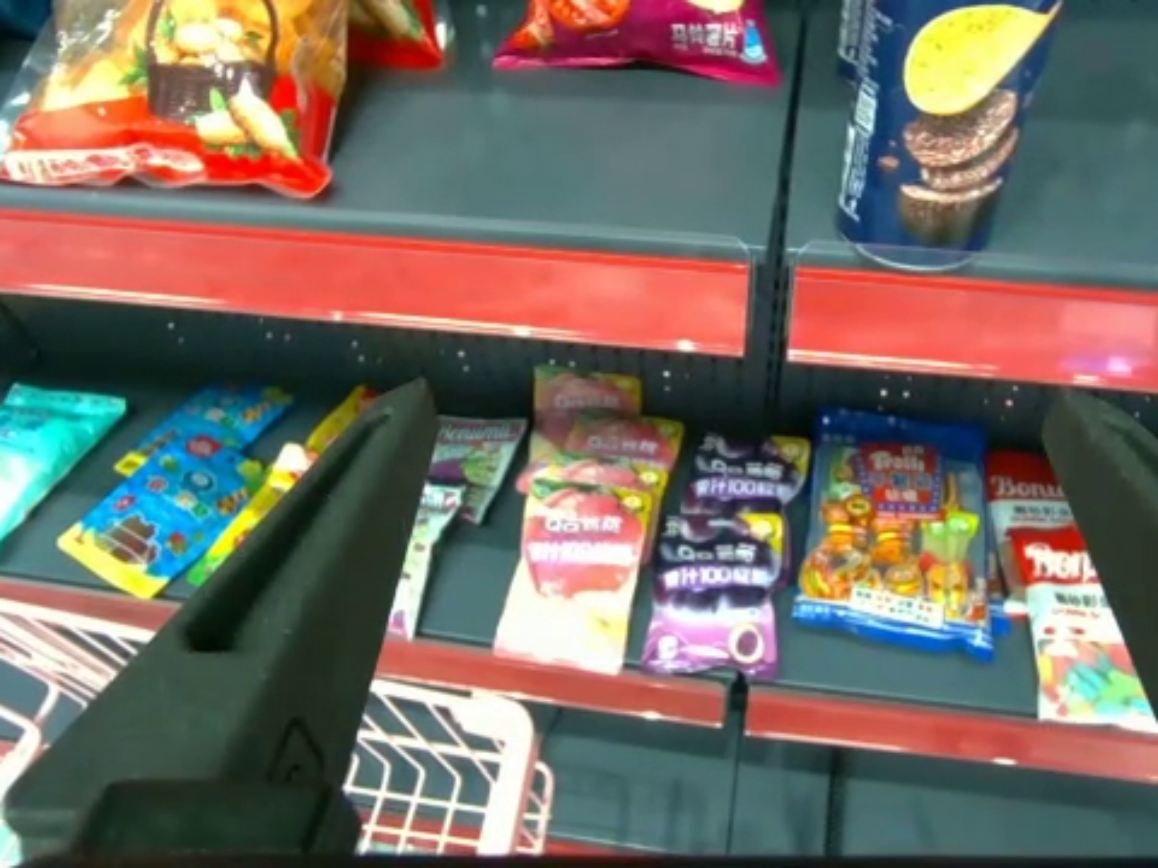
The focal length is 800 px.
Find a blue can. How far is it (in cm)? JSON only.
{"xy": [954, 56], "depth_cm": 26.9}
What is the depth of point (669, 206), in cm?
36.1
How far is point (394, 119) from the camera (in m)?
0.432
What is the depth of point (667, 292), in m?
0.343
